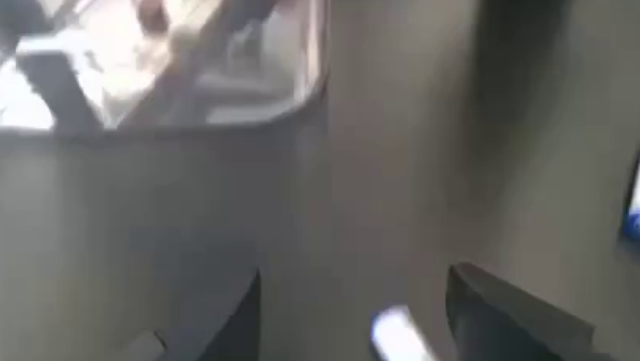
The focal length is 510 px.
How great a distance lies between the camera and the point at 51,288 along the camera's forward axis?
0.148 meters

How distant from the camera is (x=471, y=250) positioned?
147mm

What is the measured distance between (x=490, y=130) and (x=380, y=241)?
0.204ft

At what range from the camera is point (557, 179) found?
16.3 centimetres

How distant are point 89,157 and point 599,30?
210mm

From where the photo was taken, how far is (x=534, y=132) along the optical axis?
17.8 cm

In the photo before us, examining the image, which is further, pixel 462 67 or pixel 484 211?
pixel 462 67

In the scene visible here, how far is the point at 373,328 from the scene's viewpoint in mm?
131

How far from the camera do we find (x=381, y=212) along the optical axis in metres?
0.159

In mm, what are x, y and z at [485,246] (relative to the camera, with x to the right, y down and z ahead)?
(47, 19, 148)

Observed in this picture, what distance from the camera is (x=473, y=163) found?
0.171m

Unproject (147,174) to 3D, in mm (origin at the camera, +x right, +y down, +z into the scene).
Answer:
(-61, -2, 179)

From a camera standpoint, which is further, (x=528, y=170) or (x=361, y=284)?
(x=528, y=170)

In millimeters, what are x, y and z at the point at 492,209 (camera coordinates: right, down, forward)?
(52, 9, 157)

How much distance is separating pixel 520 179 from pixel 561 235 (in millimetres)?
23

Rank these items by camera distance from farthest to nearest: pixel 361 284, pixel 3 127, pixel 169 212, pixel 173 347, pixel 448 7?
pixel 448 7
pixel 3 127
pixel 169 212
pixel 361 284
pixel 173 347

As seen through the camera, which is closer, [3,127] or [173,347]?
[173,347]

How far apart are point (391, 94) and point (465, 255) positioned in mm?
78

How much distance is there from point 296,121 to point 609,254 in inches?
4.34

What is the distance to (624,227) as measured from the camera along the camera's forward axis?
0.148 meters

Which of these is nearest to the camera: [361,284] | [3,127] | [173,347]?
[173,347]

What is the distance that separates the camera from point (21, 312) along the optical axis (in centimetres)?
14.3

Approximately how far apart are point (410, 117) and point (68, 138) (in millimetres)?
130
